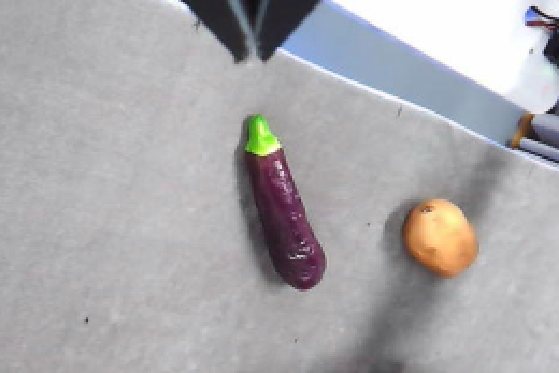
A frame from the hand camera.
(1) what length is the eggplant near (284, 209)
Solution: about 0.151 meters
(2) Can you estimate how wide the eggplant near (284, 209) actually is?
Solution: about 0.038 meters
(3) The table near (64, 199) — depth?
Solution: about 0.396 meters
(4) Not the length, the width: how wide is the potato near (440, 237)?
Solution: about 0.062 meters
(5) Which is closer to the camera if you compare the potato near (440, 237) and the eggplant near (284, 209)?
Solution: the eggplant
